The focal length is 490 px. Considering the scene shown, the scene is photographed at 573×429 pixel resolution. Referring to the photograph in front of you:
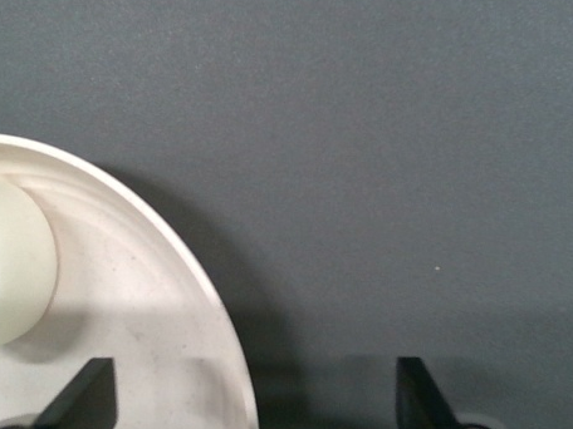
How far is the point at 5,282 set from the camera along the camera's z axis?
0.151 meters

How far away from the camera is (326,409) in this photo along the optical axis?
173mm

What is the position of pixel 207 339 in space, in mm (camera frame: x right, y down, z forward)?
(-27, 43, 168)

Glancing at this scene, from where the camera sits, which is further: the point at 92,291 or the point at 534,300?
the point at 92,291

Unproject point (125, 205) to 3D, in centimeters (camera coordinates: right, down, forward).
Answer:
(-5.4, -0.3, 16.2)

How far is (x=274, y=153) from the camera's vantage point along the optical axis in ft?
0.554

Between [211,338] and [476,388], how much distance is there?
0.297 ft

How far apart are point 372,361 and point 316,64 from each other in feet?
0.341

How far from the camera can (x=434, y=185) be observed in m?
0.161

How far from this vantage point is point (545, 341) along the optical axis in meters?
0.159

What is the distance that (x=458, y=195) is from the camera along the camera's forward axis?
0.160m

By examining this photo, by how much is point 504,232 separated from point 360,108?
0.062 m

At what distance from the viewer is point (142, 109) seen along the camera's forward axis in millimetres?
175

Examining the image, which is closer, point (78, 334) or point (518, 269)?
point (518, 269)

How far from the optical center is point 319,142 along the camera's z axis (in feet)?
0.545

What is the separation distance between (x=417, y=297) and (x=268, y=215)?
58mm

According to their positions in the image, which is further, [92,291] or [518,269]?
[92,291]

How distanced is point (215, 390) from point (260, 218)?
0.061 metres

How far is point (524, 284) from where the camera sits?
15.9 cm

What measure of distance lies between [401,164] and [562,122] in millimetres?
51

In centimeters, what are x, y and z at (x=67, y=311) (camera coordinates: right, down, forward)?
(-8.3, 3.7, 18.2)
